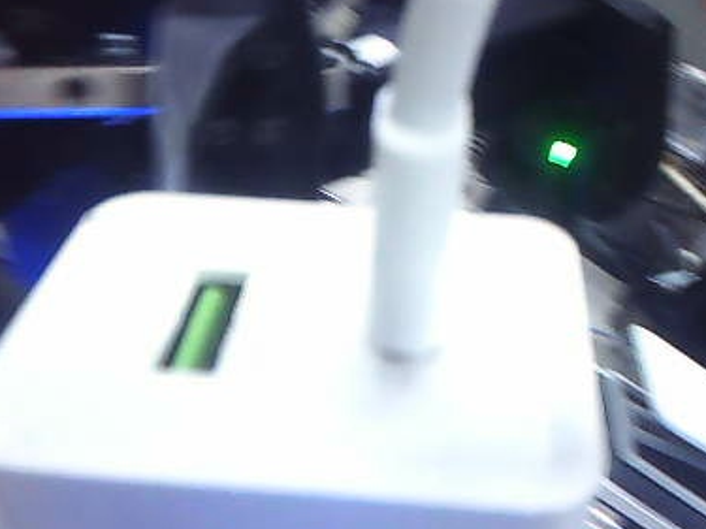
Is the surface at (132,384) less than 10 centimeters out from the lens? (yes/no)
yes
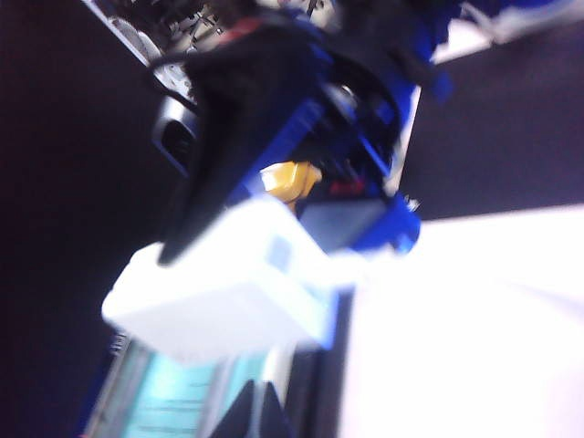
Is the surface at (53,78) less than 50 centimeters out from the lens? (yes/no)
yes
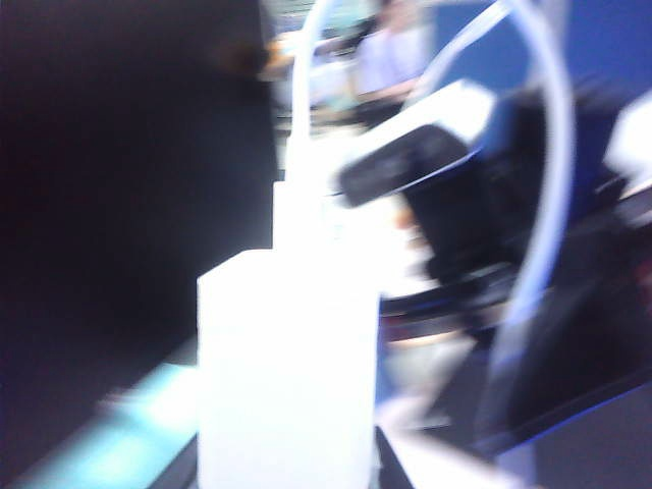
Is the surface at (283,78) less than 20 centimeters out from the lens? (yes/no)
no
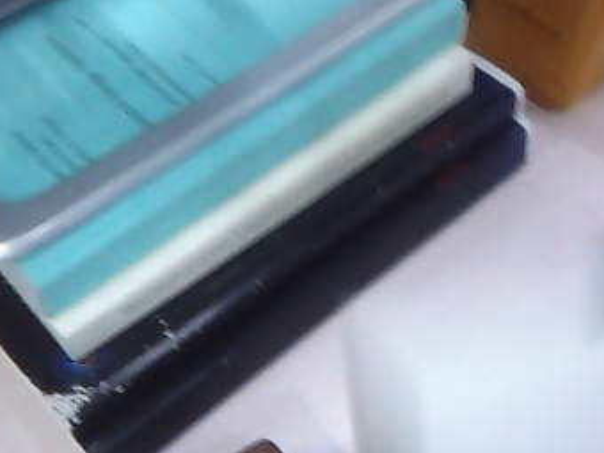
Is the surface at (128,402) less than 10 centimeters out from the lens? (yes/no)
no
